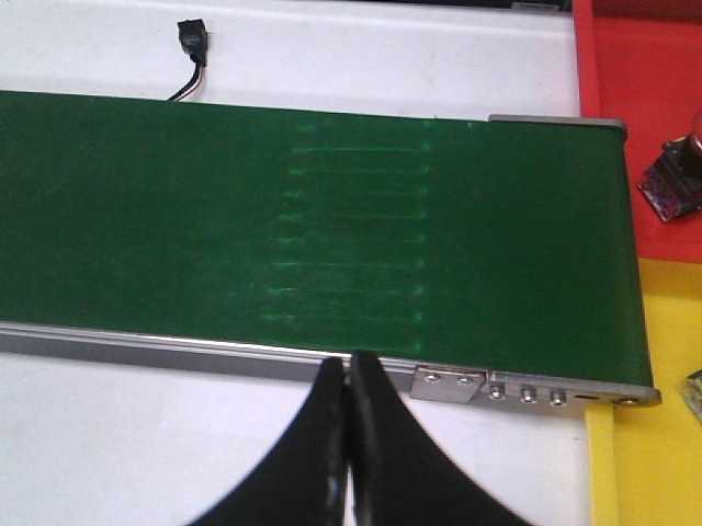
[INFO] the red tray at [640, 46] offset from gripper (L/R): Right 224 millimetres
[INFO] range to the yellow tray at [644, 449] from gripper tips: 260 millimetres
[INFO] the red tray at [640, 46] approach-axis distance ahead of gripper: 361 millimetres
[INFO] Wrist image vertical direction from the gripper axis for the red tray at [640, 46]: Up
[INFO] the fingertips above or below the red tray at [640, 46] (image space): Below
